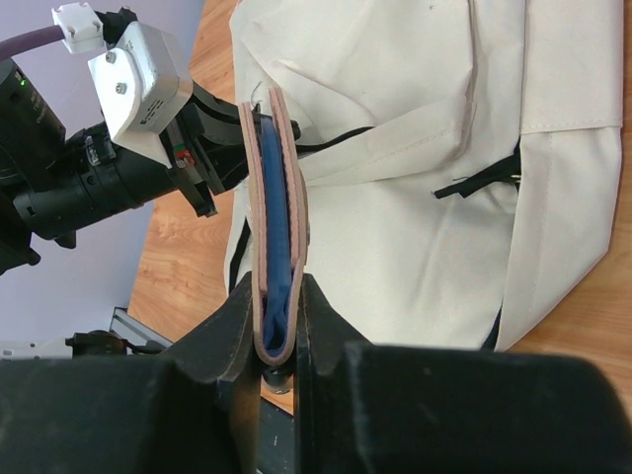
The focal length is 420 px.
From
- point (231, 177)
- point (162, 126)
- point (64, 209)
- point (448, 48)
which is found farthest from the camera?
point (231, 177)

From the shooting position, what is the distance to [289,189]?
4.42 inches

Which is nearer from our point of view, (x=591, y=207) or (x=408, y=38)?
(x=591, y=207)

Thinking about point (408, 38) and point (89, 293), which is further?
point (89, 293)

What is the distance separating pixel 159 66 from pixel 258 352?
16.0 cm

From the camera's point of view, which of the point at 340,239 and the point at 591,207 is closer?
the point at 591,207

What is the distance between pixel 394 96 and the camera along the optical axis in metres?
0.306

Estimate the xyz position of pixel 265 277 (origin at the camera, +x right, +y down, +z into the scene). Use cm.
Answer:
(-1.3, 1.0, 10.4)

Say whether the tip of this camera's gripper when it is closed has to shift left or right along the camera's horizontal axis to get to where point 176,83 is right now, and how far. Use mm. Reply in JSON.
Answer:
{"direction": "left", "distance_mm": 50}

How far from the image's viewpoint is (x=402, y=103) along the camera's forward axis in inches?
11.89

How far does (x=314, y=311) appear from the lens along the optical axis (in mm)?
106

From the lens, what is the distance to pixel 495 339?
25.8 centimetres

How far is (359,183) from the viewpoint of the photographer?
0.998 ft

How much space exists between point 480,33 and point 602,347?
204mm

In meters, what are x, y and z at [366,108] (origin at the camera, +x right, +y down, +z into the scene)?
(0.036, -0.094, 0.314)

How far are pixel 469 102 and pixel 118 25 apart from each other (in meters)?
0.210

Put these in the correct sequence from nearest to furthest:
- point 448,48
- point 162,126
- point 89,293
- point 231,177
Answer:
point 162,126 < point 448,48 < point 231,177 < point 89,293

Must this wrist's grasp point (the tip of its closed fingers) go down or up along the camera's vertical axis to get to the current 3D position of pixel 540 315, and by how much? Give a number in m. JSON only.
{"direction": "down", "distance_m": 0.027}

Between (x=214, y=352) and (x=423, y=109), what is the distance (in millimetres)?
242

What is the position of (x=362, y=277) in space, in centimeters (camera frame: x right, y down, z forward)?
(3.3, 2.9, 31.0)

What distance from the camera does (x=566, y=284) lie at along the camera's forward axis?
24.4cm

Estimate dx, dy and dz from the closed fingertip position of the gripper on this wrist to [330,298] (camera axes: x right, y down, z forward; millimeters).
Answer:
(30, 30, 180)

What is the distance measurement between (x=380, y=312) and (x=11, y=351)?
40.6cm

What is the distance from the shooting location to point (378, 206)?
30.0 centimetres

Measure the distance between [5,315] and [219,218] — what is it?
0.443 meters

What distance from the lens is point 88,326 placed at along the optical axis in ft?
2.567

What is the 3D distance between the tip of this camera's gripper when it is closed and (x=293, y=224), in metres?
0.047
